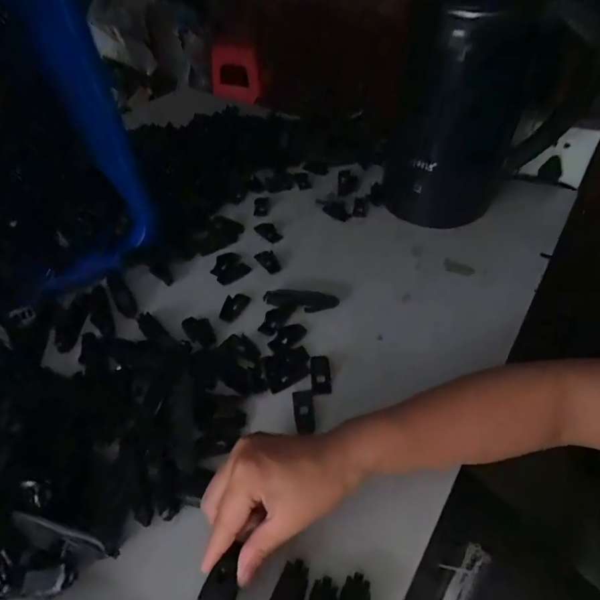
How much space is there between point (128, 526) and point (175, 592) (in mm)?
59

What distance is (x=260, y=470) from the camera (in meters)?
0.28

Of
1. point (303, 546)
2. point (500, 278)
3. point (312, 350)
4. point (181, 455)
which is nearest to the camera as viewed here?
point (303, 546)

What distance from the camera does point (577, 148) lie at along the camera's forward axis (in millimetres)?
611

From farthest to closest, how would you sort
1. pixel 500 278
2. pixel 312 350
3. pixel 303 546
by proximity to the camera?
pixel 500 278, pixel 312 350, pixel 303 546

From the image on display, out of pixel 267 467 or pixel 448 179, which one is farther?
pixel 448 179

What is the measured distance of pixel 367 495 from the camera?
0.34 metres

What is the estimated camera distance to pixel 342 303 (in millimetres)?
482

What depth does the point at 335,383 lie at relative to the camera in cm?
41.4

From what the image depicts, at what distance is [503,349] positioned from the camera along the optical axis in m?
0.42

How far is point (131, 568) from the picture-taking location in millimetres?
308

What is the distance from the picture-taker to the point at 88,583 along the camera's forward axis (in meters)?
0.30

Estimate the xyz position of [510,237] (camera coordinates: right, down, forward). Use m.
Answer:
(0.279, -0.083, 0.573)

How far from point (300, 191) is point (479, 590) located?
0.52 meters

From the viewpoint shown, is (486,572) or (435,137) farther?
(435,137)

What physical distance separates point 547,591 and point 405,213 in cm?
45.5

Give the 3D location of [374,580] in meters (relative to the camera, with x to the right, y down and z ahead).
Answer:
(0.053, 0.199, 0.306)

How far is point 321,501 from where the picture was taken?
0.956 feet

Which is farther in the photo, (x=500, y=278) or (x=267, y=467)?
(x=500, y=278)

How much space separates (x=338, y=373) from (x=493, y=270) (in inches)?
10.14

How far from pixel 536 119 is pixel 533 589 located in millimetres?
448

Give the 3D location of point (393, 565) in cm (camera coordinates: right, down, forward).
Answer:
(6.7, 19.1, 31.1)

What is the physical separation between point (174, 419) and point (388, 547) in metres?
0.20
